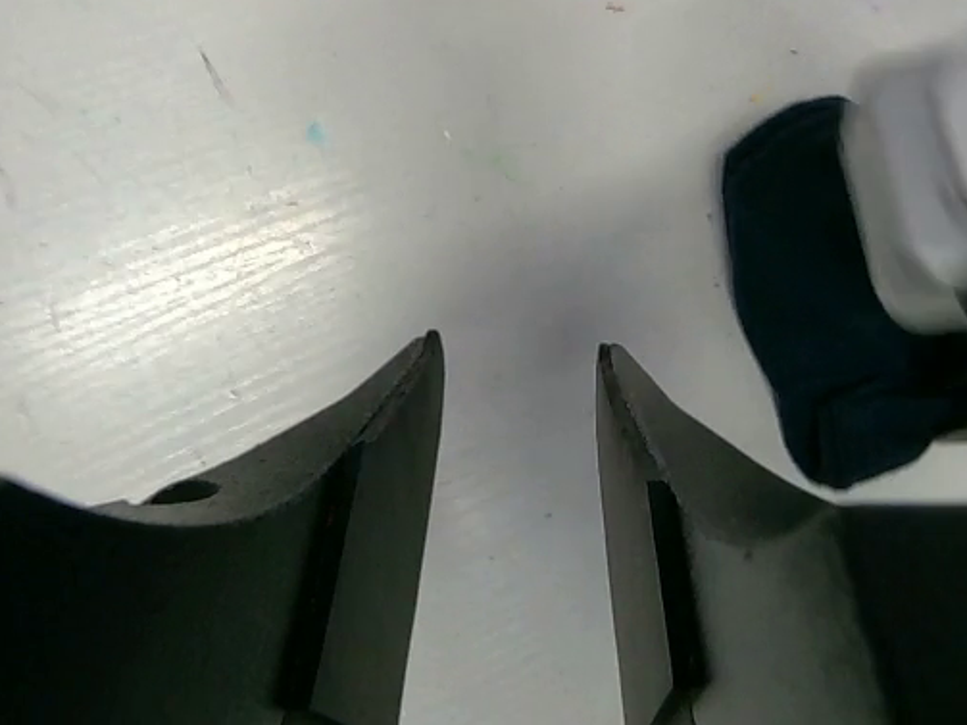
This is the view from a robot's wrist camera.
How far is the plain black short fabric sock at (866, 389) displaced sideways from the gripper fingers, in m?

Right 0.114 meters

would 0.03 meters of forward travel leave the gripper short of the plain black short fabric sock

Yes

